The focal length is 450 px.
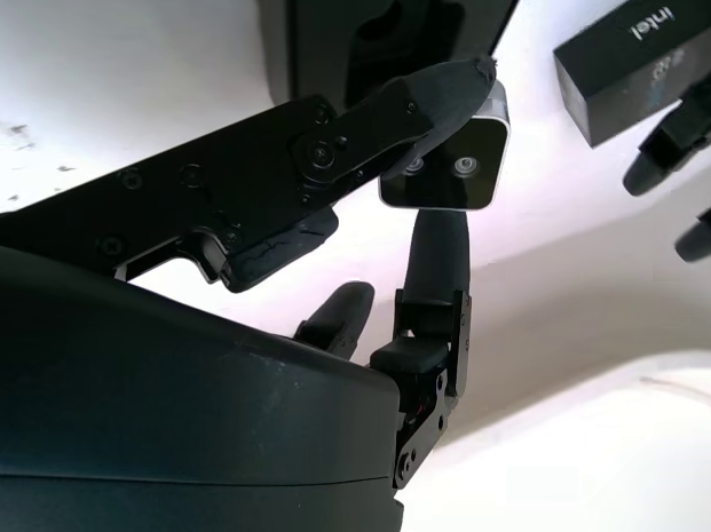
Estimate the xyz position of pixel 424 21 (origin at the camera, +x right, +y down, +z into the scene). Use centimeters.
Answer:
(2.5, -9.0, 16.2)

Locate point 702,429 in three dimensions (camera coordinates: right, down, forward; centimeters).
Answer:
(70.4, 33.2, 88.4)

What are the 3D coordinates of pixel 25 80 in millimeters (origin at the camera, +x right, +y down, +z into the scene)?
(-117, -66, 162)

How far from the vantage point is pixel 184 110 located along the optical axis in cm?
20.1

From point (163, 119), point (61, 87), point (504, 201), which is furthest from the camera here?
point (504, 201)

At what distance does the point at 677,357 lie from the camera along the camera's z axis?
81.0 cm

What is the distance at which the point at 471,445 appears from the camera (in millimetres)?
806

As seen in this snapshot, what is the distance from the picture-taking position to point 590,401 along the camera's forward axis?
0.812m

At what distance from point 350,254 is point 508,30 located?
275 millimetres

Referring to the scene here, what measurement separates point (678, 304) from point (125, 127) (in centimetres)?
121.0

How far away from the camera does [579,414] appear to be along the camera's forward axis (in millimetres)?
851

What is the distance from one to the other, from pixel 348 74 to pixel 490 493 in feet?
2.963

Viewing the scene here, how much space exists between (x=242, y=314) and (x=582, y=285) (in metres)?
0.885

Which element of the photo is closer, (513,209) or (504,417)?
(513,209)

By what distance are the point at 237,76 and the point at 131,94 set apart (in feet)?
0.142

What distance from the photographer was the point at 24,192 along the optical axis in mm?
213

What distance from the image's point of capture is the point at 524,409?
0.835 m

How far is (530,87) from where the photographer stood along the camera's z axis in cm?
29.1

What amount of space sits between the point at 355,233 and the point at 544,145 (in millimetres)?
186

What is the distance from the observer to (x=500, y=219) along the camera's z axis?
55.1 cm

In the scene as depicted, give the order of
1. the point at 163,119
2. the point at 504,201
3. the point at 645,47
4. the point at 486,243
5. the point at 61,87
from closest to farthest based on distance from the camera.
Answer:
the point at 61,87
the point at 163,119
the point at 645,47
the point at 504,201
the point at 486,243

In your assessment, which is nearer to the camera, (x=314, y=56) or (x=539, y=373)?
(x=314, y=56)
